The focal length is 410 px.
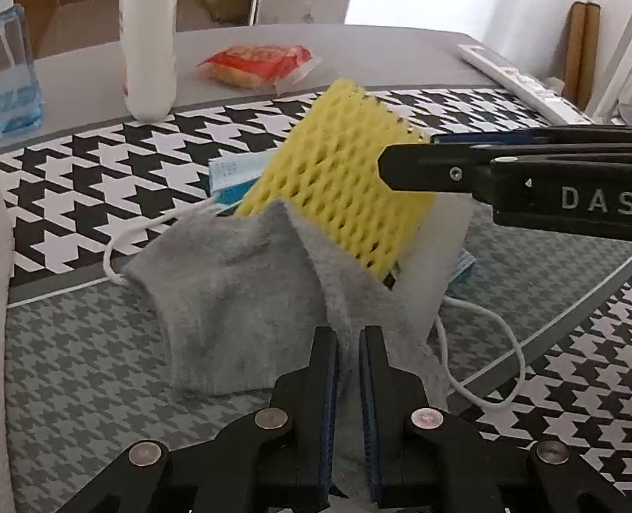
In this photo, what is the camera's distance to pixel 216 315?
15.8cm

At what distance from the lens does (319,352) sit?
10.9 centimetres

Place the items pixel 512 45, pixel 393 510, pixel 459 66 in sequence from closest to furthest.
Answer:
pixel 393 510 → pixel 459 66 → pixel 512 45

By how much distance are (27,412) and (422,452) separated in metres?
0.145

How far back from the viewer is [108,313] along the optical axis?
16.0 cm

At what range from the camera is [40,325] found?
14.8cm

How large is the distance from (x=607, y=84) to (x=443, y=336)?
4.621 ft

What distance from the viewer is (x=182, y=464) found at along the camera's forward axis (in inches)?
2.79

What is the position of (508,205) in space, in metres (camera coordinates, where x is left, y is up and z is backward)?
(-0.052, 0.014, -0.102)

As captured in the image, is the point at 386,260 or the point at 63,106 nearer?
the point at 386,260

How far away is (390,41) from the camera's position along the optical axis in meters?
0.431

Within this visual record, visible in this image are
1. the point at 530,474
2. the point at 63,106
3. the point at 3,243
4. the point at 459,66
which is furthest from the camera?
the point at 459,66

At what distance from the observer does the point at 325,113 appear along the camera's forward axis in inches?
7.16

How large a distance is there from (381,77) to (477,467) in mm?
354

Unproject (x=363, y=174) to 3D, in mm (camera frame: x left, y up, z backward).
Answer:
(-21, 36, -178)

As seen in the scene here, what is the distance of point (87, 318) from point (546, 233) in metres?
0.268

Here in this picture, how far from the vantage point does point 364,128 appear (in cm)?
18.1

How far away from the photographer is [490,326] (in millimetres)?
185

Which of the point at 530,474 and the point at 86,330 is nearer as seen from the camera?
the point at 530,474

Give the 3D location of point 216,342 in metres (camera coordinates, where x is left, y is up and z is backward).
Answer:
(0.040, -0.034, -0.156)

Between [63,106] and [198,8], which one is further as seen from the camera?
[198,8]

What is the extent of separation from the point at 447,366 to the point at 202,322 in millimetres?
104

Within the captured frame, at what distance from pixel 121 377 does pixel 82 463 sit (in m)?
0.039
